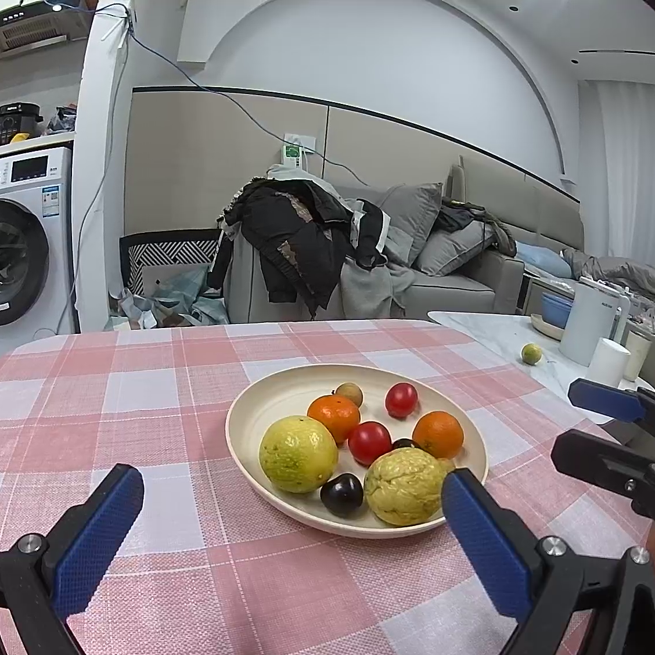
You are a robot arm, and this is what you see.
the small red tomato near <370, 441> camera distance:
0.239 meters
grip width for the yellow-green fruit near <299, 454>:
0.045 meters
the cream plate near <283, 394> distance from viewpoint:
0.311 meters
